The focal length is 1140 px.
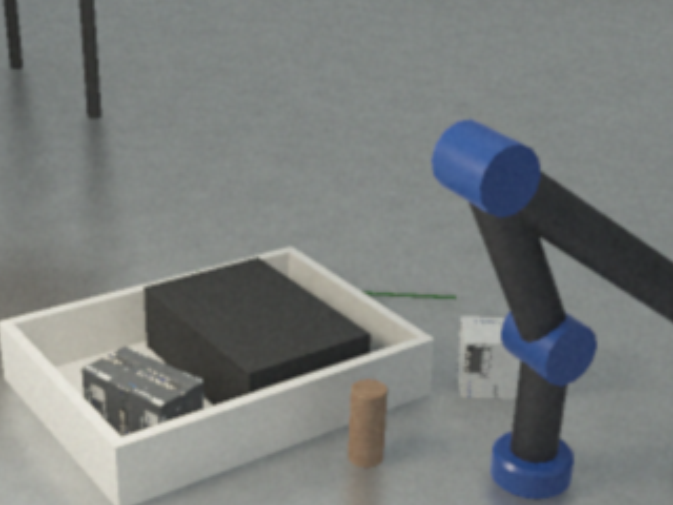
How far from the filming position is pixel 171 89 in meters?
2.41

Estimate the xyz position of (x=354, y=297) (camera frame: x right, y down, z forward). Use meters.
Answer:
(0.022, 0.056, 1.415)

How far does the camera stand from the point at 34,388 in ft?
4.16

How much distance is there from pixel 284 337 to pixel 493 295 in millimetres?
414

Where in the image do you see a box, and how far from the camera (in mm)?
[139,392], 1188 mm

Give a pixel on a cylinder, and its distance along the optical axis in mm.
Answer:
(366, 423), 1186 mm

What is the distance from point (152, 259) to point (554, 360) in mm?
745

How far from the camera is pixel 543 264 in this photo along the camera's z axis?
1.05 meters

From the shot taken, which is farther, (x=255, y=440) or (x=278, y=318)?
(x=278, y=318)

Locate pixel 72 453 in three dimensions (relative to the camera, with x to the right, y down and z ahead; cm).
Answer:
(-27.9, 21.3, 121.4)

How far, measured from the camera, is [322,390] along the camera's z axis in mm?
1242

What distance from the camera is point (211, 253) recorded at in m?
1.69

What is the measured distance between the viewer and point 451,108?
236.6 cm

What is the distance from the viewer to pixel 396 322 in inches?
53.23

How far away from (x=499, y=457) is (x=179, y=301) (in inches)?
16.79

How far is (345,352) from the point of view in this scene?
1.29 meters

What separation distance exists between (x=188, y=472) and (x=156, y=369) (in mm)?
124
